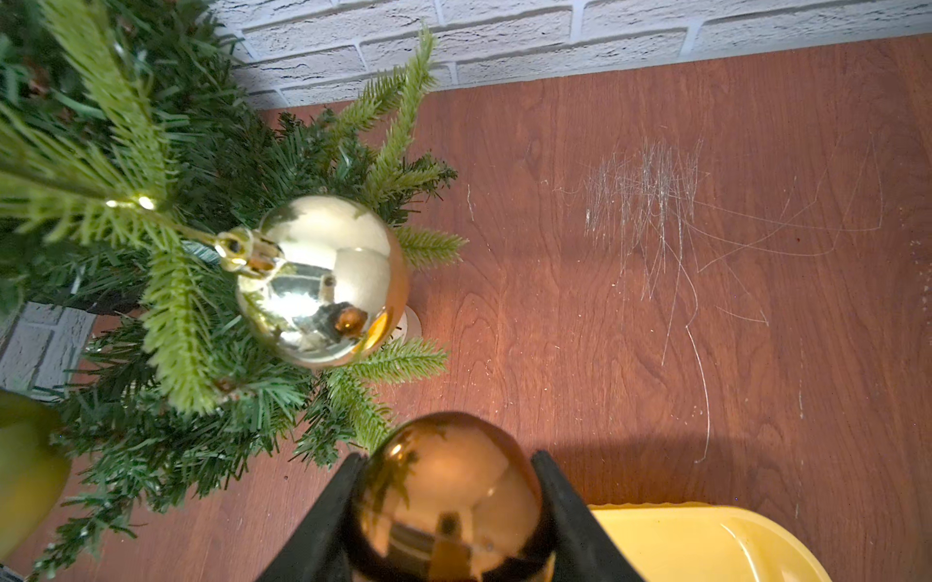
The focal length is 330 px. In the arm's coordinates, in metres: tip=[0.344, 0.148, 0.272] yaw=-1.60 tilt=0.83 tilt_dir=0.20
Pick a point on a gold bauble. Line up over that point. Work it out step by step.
Gold bauble: at (322, 282)
Where the gripper would land: (453, 472)
Error right in the image ≈ -0.034 m
Error up in the image ≈ 0.050 m
Image right, in the arm's axes = (cos(yaw), sin(yaw)) = (cos(-1.60), sin(-1.60)) = (-0.029, -1.000)
Image up, in the arm's axes = (-sin(yaw), cos(yaw)) = (1.000, -0.029)
Move = error right * image right + error up * image up = -0.034 * (-0.029, -1.000) + 0.050 * (1.000, -0.029) = (0.051, 0.033) m
Goal = tip + move = (0.344, 0.148) + (0.051, 0.033) = (0.395, 0.181) m
Distance to move = sqrt(0.051^2 + 0.033^2) = 0.061 m
Lined up before the move (within 0.02 m)? 0.061 >= 0.02, so no
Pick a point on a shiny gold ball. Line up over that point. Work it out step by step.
Shiny gold ball: at (480, 488)
Where the gripper would land: (453, 472)
Error right in the image ≈ 0.014 m
Error up in the image ≈ 0.002 m
Image right, in the arm's axes = (cos(yaw), sin(yaw)) = (cos(-1.60), sin(-1.60)) = (-0.029, -1.000)
Image up, in the arm's axes = (-sin(yaw), cos(yaw)) = (1.000, -0.029)
Move = error right * image right + error up * image up = 0.014 * (-0.029, -1.000) + 0.002 * (1.000, -0.029) = (0.002, -0.014) m
Goal = tip + move = (0.344, 0.148) + (0.002, -0.014) = (0.346, 0.134) m
Distance to move = sqrt(0.002^2 + (-0.014)^2) = 0.014 m
Lined up before the move (within 0.02 m)? 0.014 < 0.02, so yes
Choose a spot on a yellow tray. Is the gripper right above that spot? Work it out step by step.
Yellow tray: at (694, 542)
Where the gripper would land: (453, 472)
Error right in the image ≈ 0.143 m
Error up in the image ≈ -0.080 m
Image right, in the arm's axes = (cos(yaw), sin(yaw)) = (cos(-1.60), sin(-1.60)) = (-0.029, -1.000)
Image up, in the arm's axes = (-sin(yaw), cos(yaw)) = (1.000, -0.029)
Move = error right * image right + error up * image up = 0.143 * (-0.029, -1.000) + (-0.080) * (1.000, -0.029) = (-0.084, -0.141) m
Goal = tip + move = (0.344, 0.148) + (-0.084, -0.141) = (0.260, 0.007) m
Distance to move = sqrt((-0.084)^2 + (-0.141)^2) = 0.164 m
Lined up (within 0.02 m)? 0.164 >= 0.02, so no
